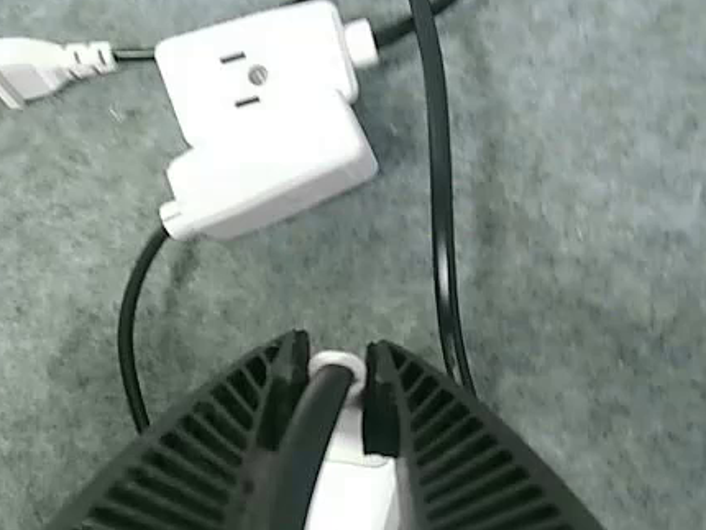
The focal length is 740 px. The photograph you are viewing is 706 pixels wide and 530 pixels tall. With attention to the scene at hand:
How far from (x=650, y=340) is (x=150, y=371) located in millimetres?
135

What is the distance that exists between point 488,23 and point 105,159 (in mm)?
127

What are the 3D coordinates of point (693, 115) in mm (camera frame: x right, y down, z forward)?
(92, -41, 196)

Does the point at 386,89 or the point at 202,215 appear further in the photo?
the point at 386,89

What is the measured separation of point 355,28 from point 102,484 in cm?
14.9

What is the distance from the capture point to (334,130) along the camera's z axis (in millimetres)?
189

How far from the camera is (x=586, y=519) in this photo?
88 millimetres

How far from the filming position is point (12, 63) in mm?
237

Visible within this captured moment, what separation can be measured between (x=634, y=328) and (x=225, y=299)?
0.111 meters

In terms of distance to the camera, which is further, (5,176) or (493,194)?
(5,176)

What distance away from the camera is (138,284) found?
0.213 m

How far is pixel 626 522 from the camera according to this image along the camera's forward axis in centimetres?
17.2

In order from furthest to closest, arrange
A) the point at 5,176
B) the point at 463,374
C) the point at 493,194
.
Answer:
the point at 5,176 > the point at 493,194 > the point at 463,374

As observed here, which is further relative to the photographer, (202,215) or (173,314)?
(173,314)

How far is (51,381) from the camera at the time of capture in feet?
0.718

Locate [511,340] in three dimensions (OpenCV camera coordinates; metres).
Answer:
(0.041, 0.020, 0.190)

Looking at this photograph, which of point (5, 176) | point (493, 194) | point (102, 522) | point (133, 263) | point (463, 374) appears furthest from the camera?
point (5, 176)

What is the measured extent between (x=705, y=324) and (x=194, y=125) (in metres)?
0.142

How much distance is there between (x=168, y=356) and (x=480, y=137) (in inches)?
4.26

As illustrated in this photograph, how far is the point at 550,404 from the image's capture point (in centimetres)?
18.3

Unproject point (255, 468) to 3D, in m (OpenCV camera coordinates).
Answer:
(-0.013, 0.027, 0.101)

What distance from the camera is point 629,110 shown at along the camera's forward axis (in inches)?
7.91

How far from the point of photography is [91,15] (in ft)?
0.846
